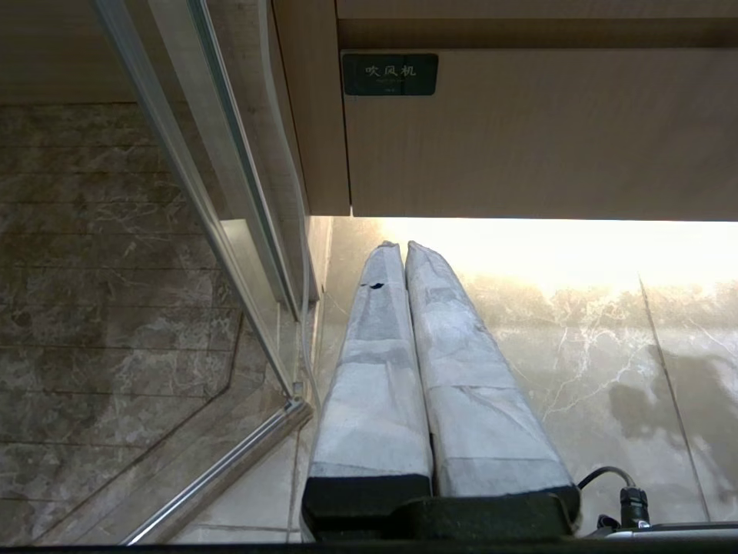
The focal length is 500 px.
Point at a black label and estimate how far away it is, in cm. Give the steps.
Position in the image: (390, 73)
Opposite edges: (342, 74), (437, 74)
Size in the image = 437 - 342 = 95 px
Actual size ≈ 9.5 cm
Distance = focal length * actual size / size in the image = 500 * 9.5 / 95 = 50.0 cm
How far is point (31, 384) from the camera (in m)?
0.753
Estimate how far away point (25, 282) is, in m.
0.853
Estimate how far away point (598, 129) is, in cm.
55.9
